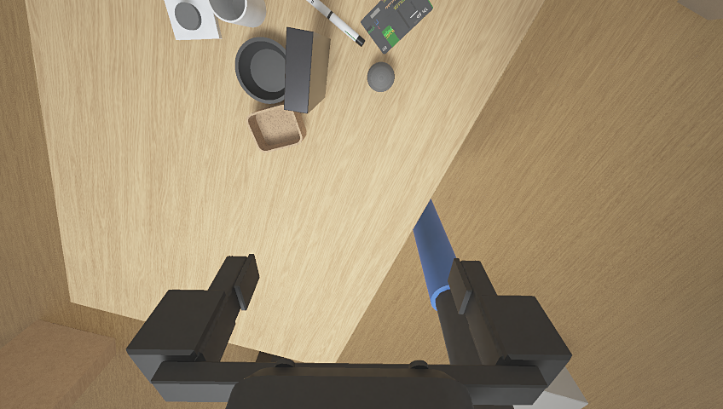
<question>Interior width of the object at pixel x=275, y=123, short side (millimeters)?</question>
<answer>56</answer>
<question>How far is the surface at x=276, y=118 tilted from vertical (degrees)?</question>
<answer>90</answer>
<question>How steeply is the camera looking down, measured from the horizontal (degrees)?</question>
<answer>62</answer>
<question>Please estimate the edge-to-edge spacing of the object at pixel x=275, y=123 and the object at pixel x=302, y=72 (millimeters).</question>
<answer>25</answer>
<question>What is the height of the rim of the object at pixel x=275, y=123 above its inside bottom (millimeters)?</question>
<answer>31</answer>
